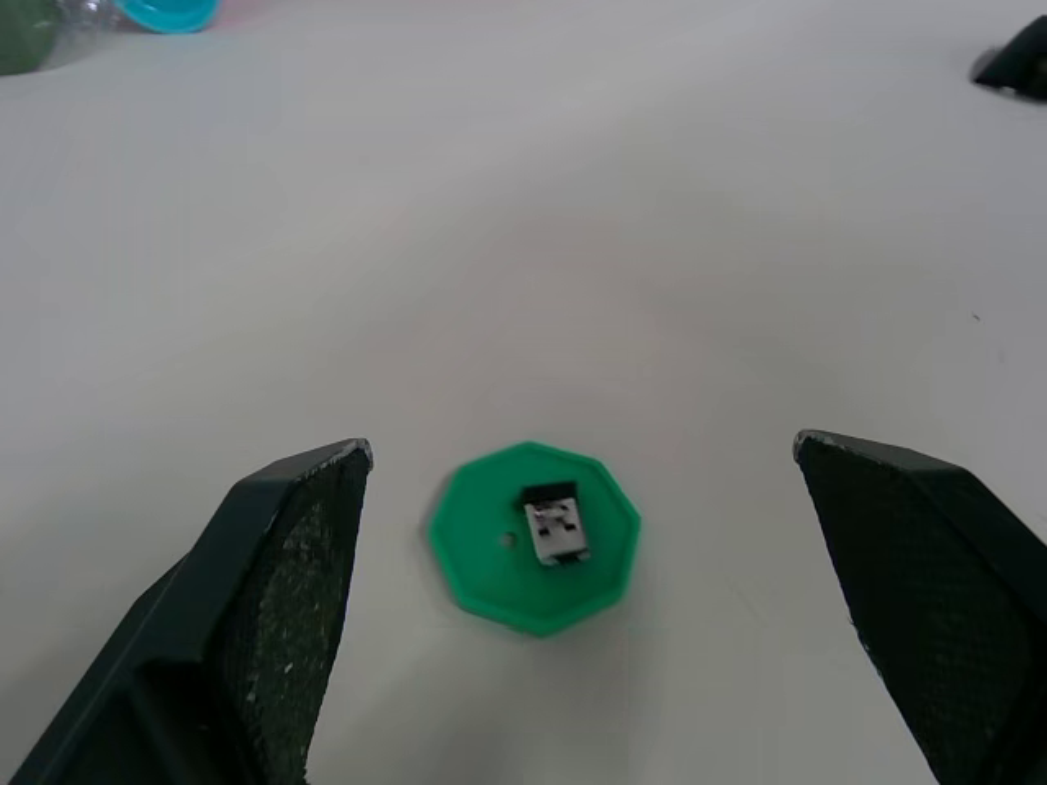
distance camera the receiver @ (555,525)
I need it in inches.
about 6.1 in
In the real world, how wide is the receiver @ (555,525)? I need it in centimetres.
about 1.3 cm
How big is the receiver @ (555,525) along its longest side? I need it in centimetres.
about 2.0 cm
